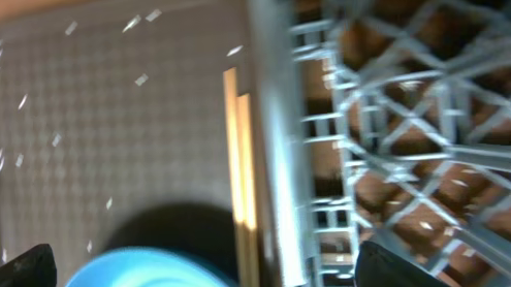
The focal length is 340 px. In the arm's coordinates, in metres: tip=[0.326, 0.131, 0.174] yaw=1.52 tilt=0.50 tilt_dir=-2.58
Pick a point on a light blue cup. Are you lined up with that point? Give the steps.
Light blue cup: at (136, 280)
Going straight down, the gripper lands at: (275, 188)
Offset right in the picture ~ -0.120 m
Offset up in the picture ~ -0.088 m
Picture right, in the arm's axes = (cos(yaw), sin(yaw)) = (cos(1.52), sin(1.52)) = (0.051, 0.999)
Picture up, in the arm's axes = (-sin(yaw), cos(yaw)) = (-0.999, 0.051)
Move = offset right * picture right + offset up * picture up = -0.120 * (0.051, 0.999) + (-0.088) * (-0.999, 0.051) = (0.082, -0.124) m
New position = tip + move = (0.326, 0.131) + (0.082, -0.124) = (0.408, 0.007) m
Length of the move = sqrt(0.082**2 + (-0.124)**2) = 0.149 m
Lined up (within 0.02 m)? 0.149 >= 0.02, so no
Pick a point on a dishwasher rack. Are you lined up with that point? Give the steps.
Dishwasher rack: at (416, 90)
Going straight down, the gripper lands at: (275, 188)
Offset right in the picture ~ 0.094 m
Offset up in the picture ~ 0.073 m
Picture right, in the arm's axes = (cos(yaw), sin(yaw)) = (cos(1.52), sin(1.52)) = (0.051, 0.999)
Picture up, in the arm's axes = (-sin(yaw), cos(yaw)) = (-0.999, 0.051)
Move = offset right * picture right + offset up * picture up = 0.094 * (0.051, 0.999) + 0.073 * (-0.999, 0.051) = (-0.068, 0.098) m
New position = tip + move = (0.326, 0.131) + (-0.068, 0.098) = (0.258, 0.229) m
Length of the move = sqrt((-0.068)**2 + 0.098**2) = 0.119 m
Lined up (within 0.02 m)? 0.119 >= 0.02, so no
